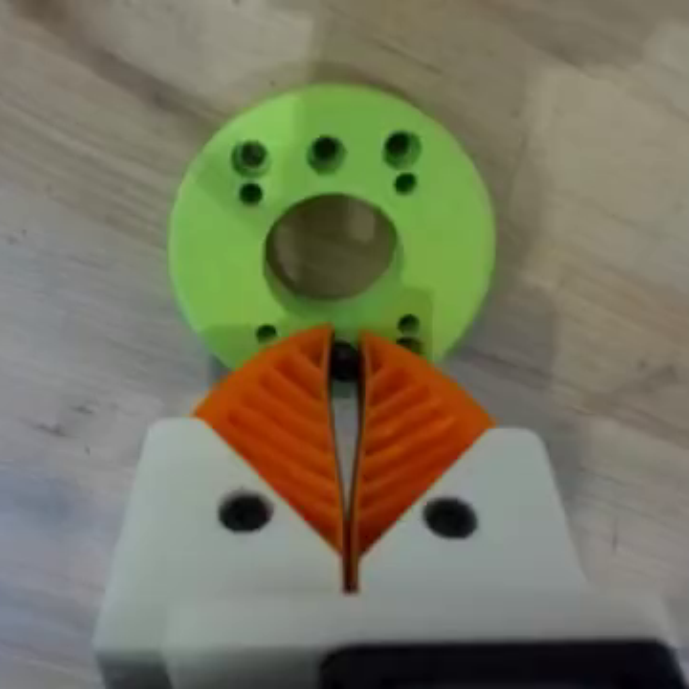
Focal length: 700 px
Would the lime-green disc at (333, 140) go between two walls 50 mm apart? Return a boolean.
False

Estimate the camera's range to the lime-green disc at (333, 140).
195 mm.

